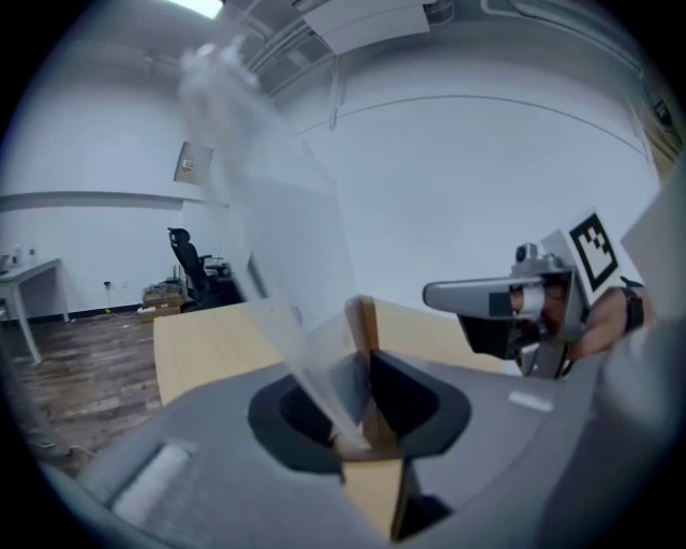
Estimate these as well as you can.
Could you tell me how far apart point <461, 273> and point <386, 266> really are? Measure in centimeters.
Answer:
41 cm
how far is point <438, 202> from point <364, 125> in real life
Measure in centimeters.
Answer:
79 cm
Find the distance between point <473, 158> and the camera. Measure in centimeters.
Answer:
64 cm
